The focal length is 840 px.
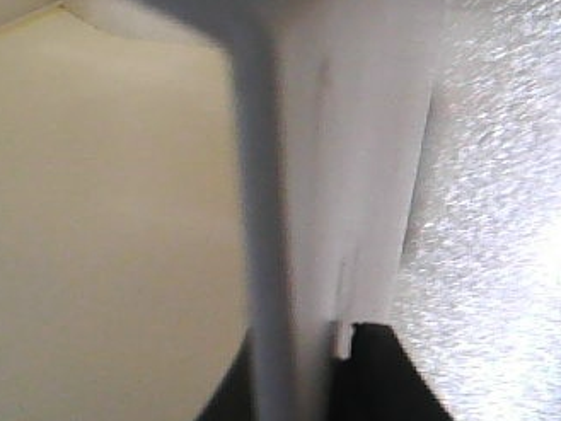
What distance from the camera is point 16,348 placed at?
0.914ft

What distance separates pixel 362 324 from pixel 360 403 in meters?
0.017

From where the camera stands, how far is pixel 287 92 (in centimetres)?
9.2

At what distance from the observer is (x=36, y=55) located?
1.647 feet

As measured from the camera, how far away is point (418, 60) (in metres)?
0.184

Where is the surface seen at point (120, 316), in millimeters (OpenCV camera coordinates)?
(-53, 35, 289)

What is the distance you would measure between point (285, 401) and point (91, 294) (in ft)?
1.605

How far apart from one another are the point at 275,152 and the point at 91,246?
0.859 ft

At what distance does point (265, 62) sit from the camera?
87mm

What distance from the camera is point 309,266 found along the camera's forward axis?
0.096m

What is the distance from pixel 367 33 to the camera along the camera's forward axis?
3.60 inches

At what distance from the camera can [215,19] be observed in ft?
0.184

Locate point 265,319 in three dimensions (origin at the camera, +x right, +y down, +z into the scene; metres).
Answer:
(-0.002, 0.012, 0.093)

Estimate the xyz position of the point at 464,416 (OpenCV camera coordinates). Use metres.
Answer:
(0.211, 0.236, 0.970)

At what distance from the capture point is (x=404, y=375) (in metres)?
0.095

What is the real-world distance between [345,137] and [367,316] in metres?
0.077
